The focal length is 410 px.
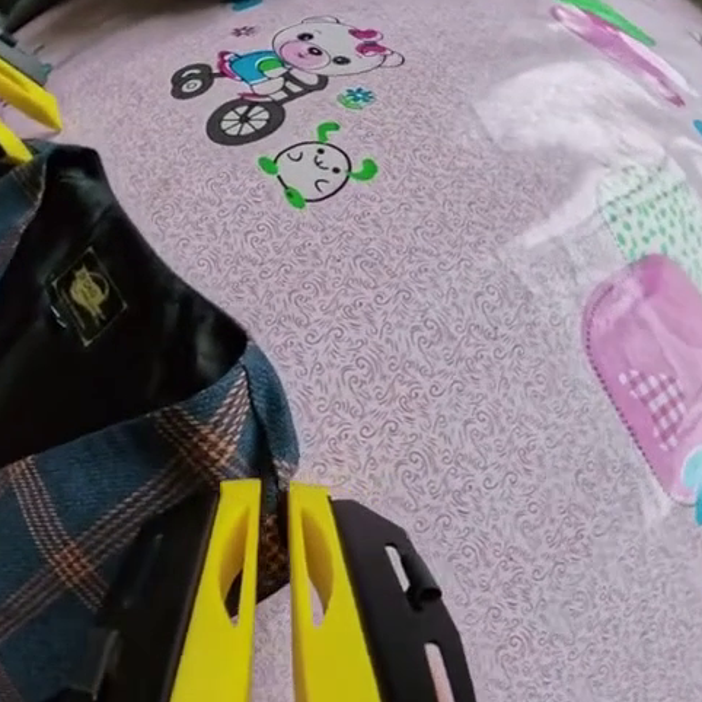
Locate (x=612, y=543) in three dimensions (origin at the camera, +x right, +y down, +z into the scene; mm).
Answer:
(139, 85, 174)

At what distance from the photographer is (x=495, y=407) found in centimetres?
19.5

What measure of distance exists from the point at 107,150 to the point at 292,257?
18.0 cm

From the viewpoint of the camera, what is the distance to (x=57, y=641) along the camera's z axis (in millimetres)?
131

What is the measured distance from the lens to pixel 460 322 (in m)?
0.21

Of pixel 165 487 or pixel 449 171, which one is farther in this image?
pixel 449 171

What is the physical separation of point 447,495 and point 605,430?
0.311 ft

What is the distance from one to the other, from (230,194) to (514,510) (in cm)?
23.0

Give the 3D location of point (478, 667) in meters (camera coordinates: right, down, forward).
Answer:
(0.069, 0.141, 0.149)

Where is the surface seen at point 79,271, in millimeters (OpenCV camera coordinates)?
(-158, -58, 214)

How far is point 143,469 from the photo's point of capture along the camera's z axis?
0.16m

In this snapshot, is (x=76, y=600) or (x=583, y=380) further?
(x=583, y=380)

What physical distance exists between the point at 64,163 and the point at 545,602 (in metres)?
0.40

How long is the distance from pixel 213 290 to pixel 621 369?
0.22 m

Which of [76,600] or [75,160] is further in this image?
[75,160]

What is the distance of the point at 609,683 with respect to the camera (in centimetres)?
14.8

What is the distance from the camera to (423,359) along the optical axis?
0.661 feet

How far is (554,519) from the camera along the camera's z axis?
0.18m

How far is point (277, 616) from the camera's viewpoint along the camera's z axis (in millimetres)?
154

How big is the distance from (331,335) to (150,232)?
12.9 centimetres

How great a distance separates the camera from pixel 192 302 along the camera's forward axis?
0.20 metres
